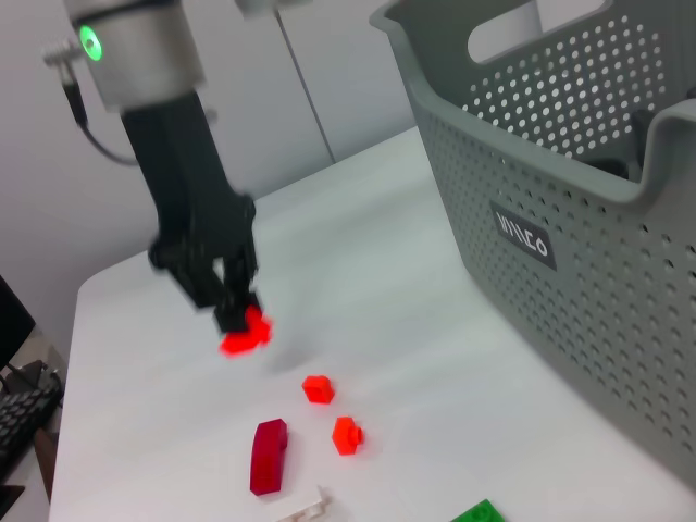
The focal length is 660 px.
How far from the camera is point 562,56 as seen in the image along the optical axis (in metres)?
0.473

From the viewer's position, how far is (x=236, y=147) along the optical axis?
73.6 centimetres

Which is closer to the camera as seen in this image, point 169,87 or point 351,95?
point 169,87

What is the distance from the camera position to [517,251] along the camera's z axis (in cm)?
33.8

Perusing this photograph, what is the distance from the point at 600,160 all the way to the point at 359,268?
0.679ft

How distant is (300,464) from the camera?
15.28 inches

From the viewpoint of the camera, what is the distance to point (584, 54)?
1.566 feet

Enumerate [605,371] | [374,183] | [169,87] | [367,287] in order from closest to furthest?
1. [605,371]
2. [169,87]
3. [367,287]
4. [374,183]

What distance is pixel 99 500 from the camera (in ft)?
1.385

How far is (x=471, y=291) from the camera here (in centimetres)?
46.6

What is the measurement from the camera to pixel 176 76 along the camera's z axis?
351mm

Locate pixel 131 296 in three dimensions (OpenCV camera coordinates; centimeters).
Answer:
(-22.1, 3.2, 65.5)

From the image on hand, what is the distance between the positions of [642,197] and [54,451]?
86.9cm

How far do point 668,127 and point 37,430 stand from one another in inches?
36.34

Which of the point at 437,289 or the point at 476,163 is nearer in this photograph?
the point at 476,163

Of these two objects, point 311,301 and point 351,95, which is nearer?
point 311,301

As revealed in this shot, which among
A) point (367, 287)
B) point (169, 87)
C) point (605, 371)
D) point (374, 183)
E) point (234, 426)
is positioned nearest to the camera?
point (605, 371)

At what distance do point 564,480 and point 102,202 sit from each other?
57.9 centimetres

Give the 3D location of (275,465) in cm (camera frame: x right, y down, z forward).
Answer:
(-4.5, 11.6, 38.0)

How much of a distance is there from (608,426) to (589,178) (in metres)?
0.158

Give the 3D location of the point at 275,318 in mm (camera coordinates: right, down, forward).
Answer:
(-63, 44, 528)

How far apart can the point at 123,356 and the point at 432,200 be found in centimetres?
30.2

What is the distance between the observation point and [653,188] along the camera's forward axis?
0.206 meters
